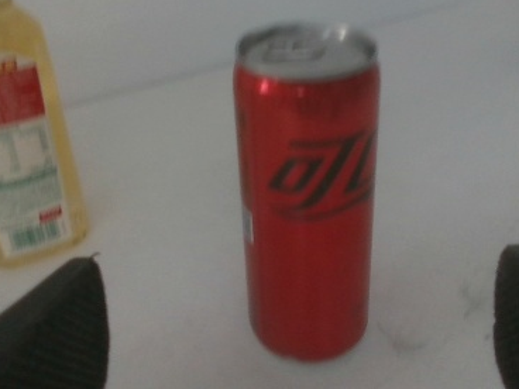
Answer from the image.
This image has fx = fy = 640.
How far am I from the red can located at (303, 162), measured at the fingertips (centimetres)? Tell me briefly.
Around 11.4 cm to the red can located at (303, 162).
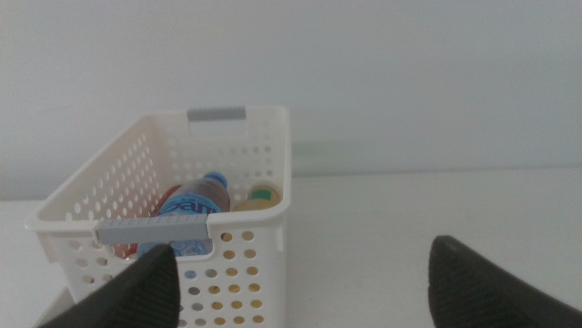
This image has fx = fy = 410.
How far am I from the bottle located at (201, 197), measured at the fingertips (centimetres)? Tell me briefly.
Around 26.8 cm to the bottle located at (201, 197).
